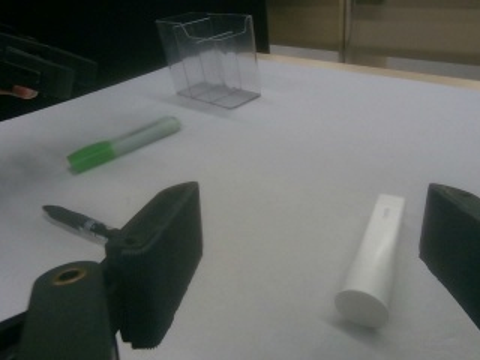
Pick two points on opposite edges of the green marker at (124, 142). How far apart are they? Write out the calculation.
Actual span: about 11.6 cm
Edge pixels: (71, 164), (177, 121)
Span in the image = sqrt((177 - 71)^2 + (164 - 121)^2) = 114 px
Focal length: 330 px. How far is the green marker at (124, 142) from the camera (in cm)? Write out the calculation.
Distance from the camera = focal length * actual span / span in the image = 330 * 11.6 / 114 = 33.6 cm
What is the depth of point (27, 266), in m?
0.224
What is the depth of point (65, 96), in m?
0.255
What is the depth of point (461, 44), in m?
1.486
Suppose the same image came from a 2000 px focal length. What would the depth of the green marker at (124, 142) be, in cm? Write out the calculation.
Distance from the camera = focal length * actual span / span in the image = 2000 * 11.6 / 114 = 203.5 cm
